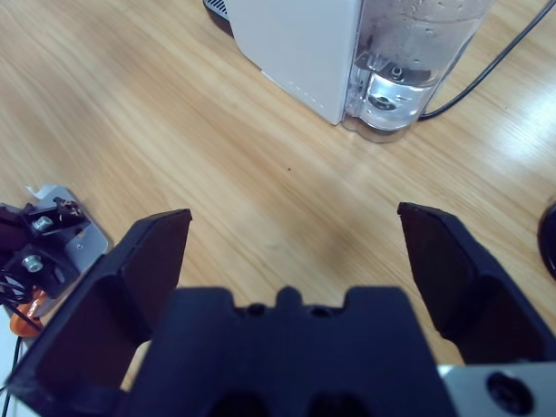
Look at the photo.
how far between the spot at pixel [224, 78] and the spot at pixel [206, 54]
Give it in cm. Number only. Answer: 5
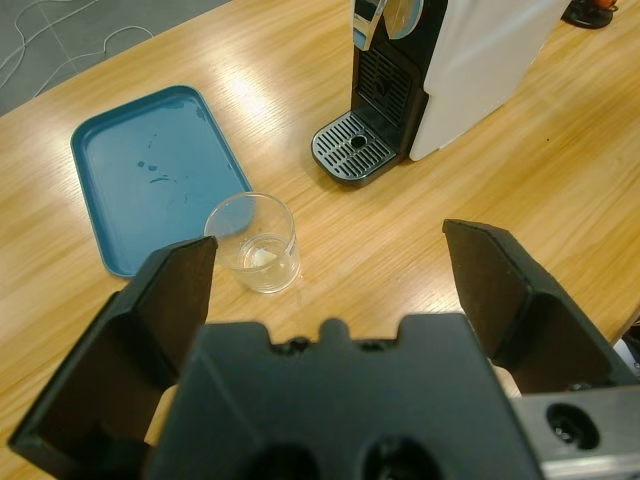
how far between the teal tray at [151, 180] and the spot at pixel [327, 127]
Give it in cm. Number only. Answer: 22
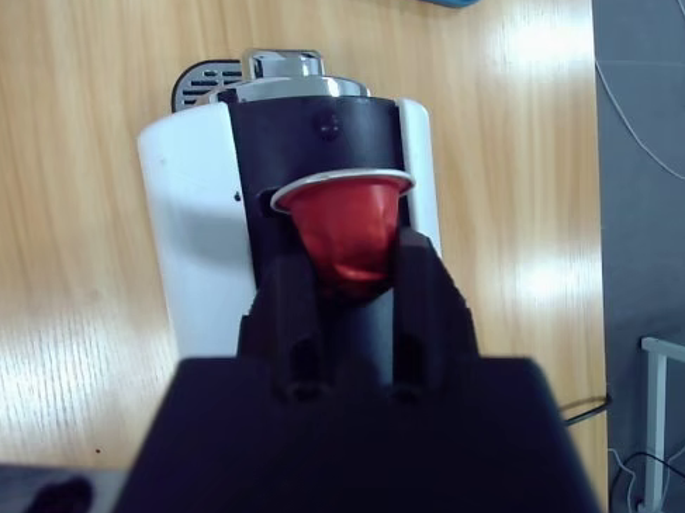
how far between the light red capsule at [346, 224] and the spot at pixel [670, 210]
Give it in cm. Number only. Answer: 193
